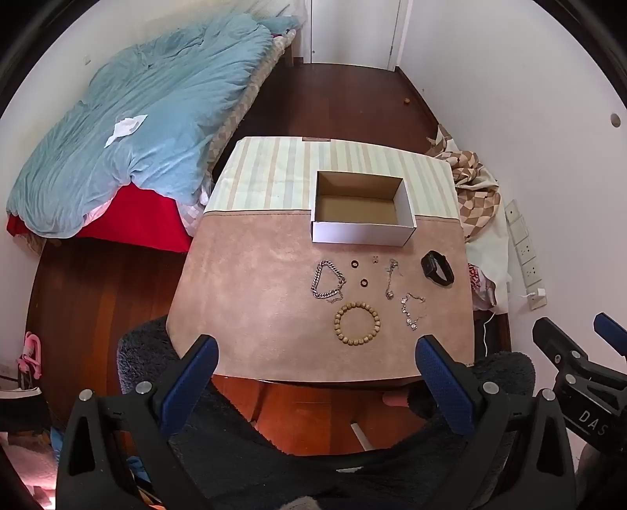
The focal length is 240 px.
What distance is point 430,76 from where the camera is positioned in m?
1.198

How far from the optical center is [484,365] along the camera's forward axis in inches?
13.76

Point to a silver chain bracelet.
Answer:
[327,281]

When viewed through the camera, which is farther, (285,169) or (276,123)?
(276,123)

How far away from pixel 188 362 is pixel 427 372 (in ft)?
0.341

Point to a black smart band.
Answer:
(437, 267)

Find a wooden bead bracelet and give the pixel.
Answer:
[357,323]

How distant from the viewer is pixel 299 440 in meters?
0.648

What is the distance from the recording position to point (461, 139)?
103.8cm

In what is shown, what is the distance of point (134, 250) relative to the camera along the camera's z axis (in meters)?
0.915

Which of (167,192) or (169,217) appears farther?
(169,217)

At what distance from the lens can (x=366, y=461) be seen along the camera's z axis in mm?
304

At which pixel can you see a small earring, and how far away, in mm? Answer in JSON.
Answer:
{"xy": [375, 259], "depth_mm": 433}

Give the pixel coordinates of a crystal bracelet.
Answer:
(414, 312)

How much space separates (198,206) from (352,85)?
1777 mm

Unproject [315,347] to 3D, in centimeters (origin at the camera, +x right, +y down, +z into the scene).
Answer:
(0.1, 13.0, 37.1)

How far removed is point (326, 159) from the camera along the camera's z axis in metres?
0.539

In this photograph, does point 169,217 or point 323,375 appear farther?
point 169,217

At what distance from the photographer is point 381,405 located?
0.701 metres

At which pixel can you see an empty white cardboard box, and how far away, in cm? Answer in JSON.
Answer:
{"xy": [363, 232], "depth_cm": 40.5}

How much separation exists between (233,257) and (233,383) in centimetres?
52.2

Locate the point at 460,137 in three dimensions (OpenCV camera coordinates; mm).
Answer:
(827, -732, 1038)

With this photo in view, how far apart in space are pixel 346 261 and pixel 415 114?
1638 mm
